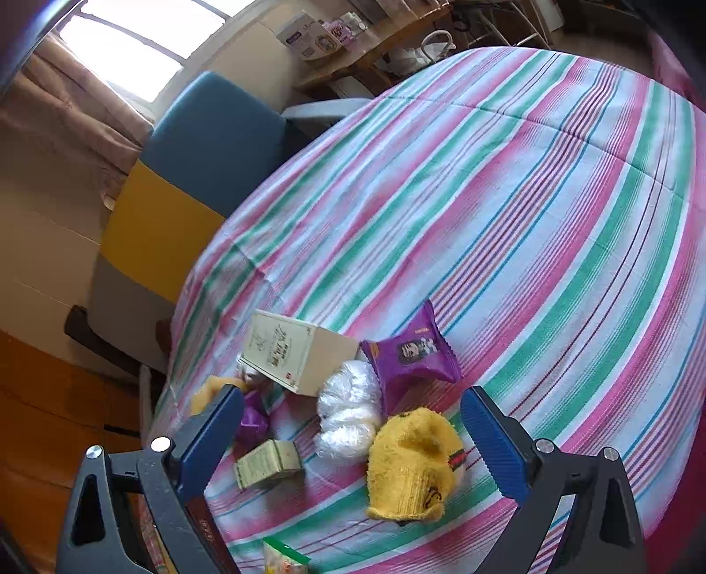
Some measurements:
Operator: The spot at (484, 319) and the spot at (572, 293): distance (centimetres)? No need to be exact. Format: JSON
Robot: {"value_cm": 6}
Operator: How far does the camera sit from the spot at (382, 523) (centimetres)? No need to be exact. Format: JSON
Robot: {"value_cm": 15}
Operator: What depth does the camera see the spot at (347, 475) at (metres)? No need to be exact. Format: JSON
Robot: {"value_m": 0.18}
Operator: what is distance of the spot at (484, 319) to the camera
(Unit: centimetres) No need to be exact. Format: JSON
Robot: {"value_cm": 16}
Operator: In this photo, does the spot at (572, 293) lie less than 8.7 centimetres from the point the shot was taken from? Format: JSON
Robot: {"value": false}
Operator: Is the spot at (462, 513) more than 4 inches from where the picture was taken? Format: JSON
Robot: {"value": true}
